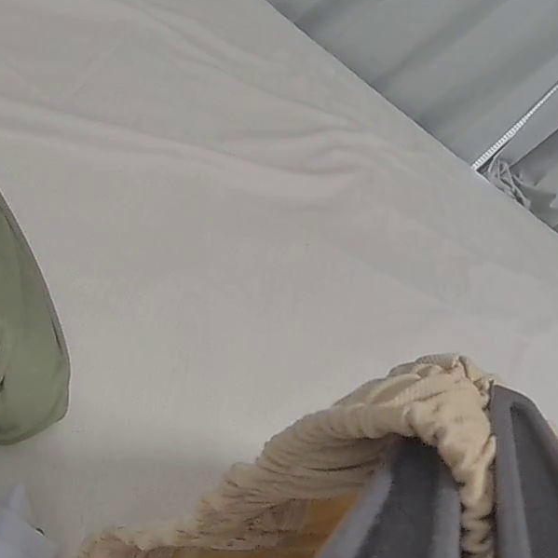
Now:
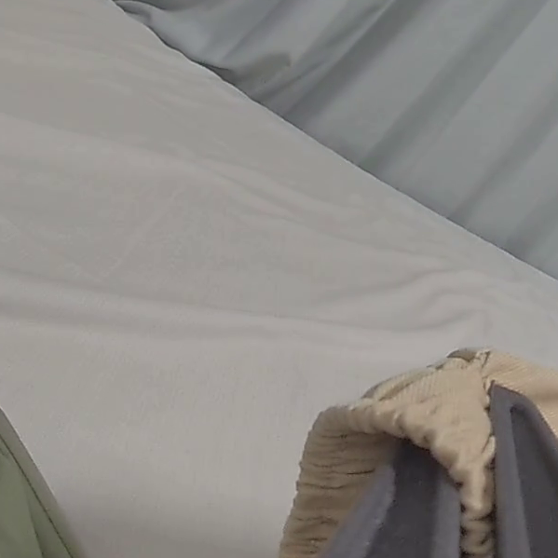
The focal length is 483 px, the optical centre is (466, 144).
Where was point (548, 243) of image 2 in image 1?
[457, 123]
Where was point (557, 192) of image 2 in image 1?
[475, 79]
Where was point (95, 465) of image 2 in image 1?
[51, 229]
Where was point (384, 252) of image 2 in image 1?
[294, 106]
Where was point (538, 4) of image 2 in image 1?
out of view
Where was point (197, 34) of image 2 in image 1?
out of view
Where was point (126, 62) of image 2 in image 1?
out of view
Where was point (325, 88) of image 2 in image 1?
out of view
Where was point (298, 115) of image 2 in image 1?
out of view
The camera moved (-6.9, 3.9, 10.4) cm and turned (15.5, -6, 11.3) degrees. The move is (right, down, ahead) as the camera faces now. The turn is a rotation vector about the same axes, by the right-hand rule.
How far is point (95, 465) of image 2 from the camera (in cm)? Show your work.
Match in image 1: (51, 229)
Lens distortion: too large to triangulate
Estimated depth ~ 15.1 cm
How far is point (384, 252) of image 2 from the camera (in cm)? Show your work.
Match in image 1: (294, 106)
Lens distortion: too large to triangulate
Estimated depth ~ 63.2 cm
